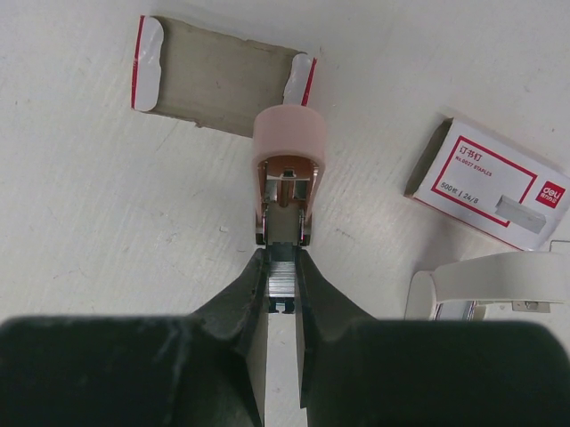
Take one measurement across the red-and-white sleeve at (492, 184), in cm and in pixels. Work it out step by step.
True size ≈ 3.9 cm
Edges: (472, 226), (511, 145)
Size in pixels = √((511 - 472)² + (226 - 145)²) = 90 px
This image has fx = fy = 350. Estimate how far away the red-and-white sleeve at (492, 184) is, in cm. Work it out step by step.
Distance from the camera = focal length · true size / size in pixels = 350 · 3.9 / 90 = 15.2 cm
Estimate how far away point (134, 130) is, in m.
0.16
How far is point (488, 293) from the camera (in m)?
0.12
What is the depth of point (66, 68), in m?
0.15
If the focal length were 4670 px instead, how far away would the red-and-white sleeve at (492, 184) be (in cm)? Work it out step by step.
Distance from the camera = focal length · true size / size in pixels = 4670 · 3.9 / 90 = 202.4 cm
